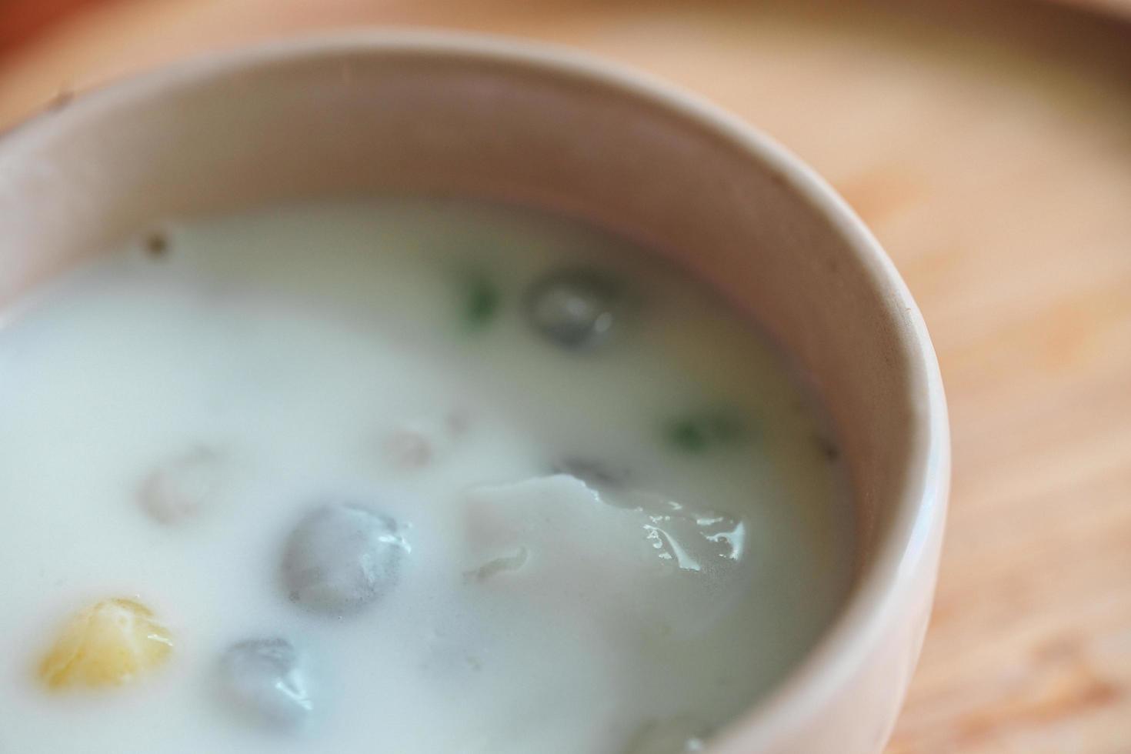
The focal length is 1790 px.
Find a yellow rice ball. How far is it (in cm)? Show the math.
Position in the image: (106, 647)
Endpoints: (40, 669), (164, 626)
Size in pixels = sqrt((164 - 40)^2 + (669 - 626)^2) = 131 px
Actual size: about 1.3 cm
Depth = focal length * actual size / size in pixels = 1790 * 1.3 / 131 = 17.8 cm
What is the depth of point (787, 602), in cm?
18.2
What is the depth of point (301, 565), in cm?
18.7
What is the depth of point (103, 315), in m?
0.218
